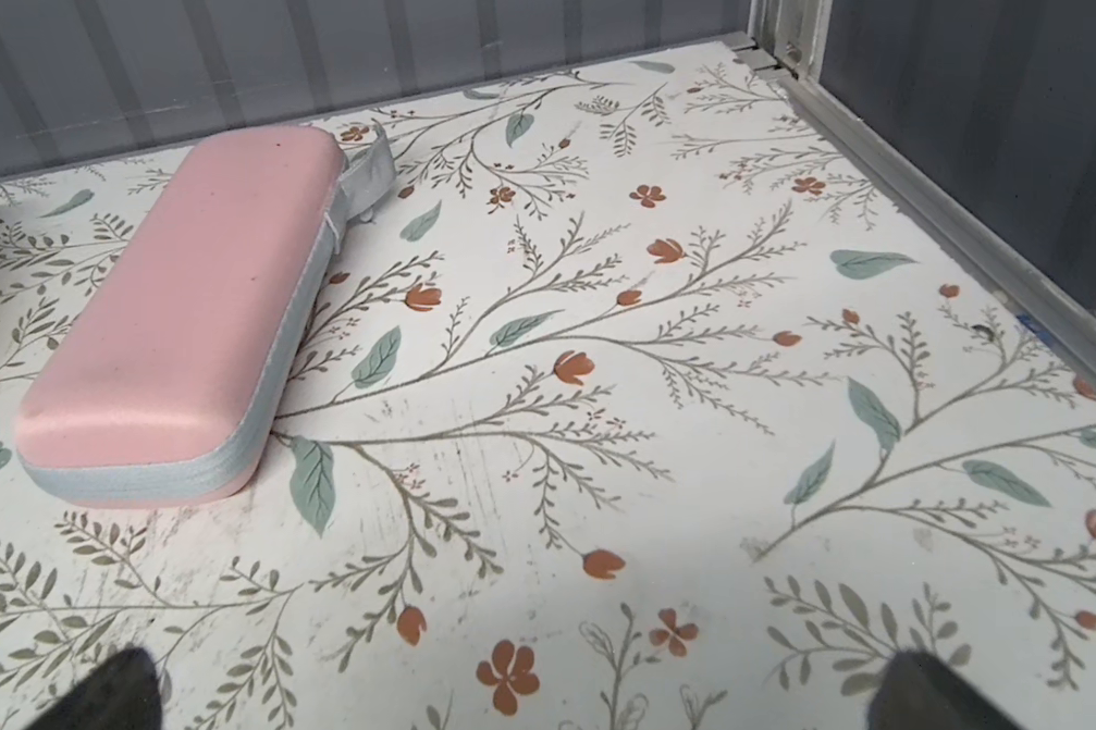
Guess how far the pale pink case is from the lens. I need it in inches. No need to be exact. 9 inches
how big is the pale pink case lengthwise
I need it in inches. No need to be exact. 7 inches
